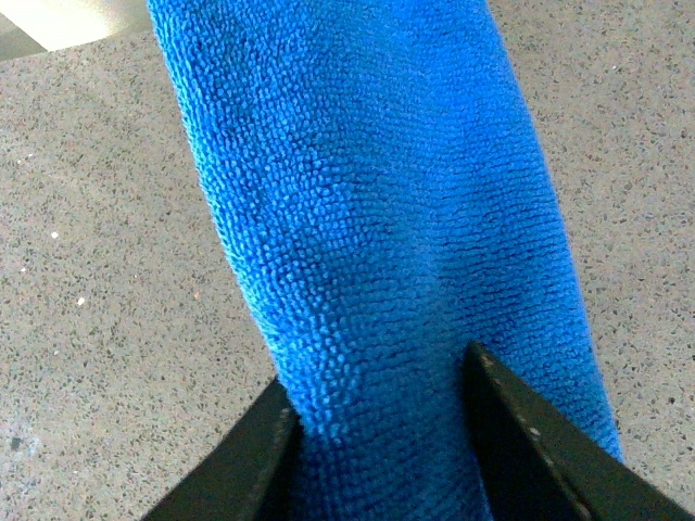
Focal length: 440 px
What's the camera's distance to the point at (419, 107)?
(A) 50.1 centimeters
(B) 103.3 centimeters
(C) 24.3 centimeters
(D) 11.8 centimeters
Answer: (D)
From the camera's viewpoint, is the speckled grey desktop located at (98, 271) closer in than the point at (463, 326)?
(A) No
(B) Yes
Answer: (A)
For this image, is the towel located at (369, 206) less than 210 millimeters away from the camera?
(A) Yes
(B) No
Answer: (A)
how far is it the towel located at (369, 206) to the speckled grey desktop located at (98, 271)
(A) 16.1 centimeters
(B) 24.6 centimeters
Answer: (B)
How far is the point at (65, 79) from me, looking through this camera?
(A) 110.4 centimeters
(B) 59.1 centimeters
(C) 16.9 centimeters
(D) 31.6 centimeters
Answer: (D)
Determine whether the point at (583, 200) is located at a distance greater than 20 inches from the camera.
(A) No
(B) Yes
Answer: (A)
